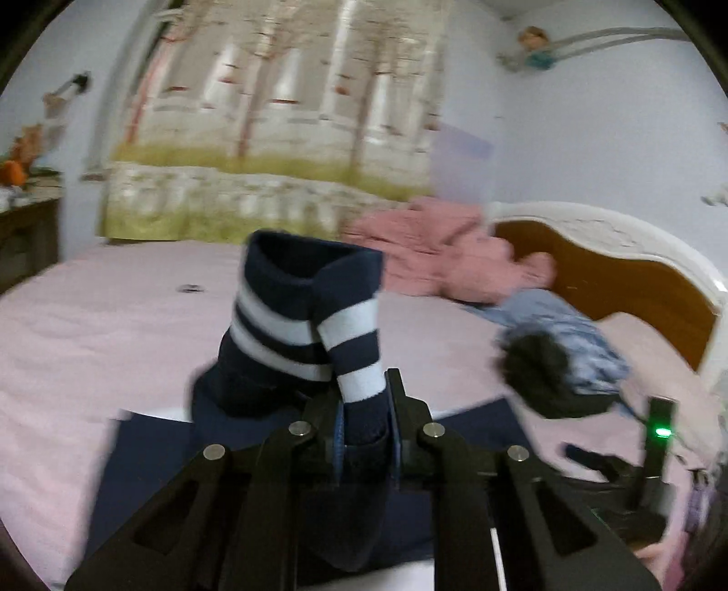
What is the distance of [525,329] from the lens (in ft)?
1.742

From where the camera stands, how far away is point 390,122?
1.115 metres

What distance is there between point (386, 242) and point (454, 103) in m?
0.962

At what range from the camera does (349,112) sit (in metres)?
1.003

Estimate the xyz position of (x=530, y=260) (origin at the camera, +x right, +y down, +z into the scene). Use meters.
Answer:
(0.704, -0.182, 1.015)

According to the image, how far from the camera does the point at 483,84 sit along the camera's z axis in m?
1.182

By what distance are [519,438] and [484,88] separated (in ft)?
5.927

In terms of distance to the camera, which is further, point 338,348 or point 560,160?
point 560,160

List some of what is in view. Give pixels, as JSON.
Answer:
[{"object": "sleeve cuff", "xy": [313, 318]}]

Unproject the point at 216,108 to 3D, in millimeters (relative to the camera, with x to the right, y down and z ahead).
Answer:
(-614, -825, 846)

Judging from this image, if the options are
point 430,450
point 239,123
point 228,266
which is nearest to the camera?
point 430,450

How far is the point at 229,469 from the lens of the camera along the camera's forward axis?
0.060 m

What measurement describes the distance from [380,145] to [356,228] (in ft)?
1.399

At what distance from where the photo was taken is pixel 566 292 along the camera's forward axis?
38.71 inches

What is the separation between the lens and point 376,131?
110.5 centimetres

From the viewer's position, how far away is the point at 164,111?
0.709 meters

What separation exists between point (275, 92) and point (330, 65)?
0.869 feet

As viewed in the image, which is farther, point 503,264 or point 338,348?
point 503,264
